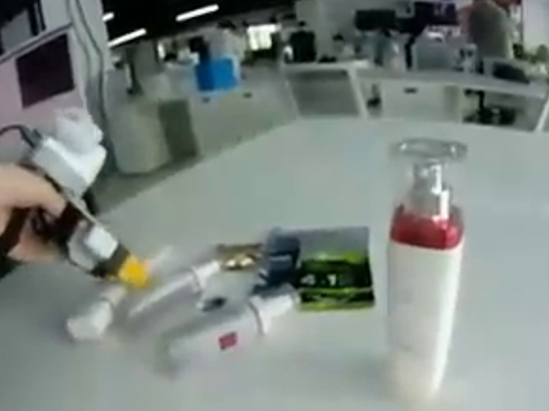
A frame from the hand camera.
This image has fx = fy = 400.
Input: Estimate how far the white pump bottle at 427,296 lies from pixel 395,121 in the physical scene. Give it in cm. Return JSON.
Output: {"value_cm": 99.3}
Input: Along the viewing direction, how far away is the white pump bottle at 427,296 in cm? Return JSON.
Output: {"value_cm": 20.0}
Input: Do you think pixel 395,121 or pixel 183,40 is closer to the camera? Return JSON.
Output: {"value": "pixel 395,121"}
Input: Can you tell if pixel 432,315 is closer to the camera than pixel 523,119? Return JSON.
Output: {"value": true}
